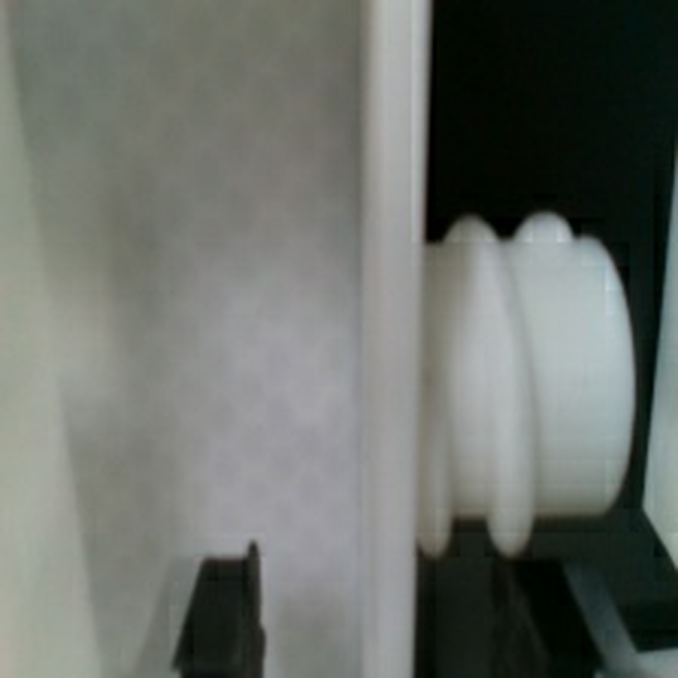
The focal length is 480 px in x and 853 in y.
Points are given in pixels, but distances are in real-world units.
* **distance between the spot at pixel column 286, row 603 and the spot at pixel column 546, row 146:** 7.4 centimeters.
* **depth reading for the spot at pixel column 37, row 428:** 8.9 centimeters.
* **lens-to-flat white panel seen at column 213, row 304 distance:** 9.1 centimeters.
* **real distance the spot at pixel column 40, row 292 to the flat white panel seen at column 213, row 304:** 3.1 centimeters.
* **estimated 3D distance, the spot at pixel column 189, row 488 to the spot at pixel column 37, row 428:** 2.8 centimeters.
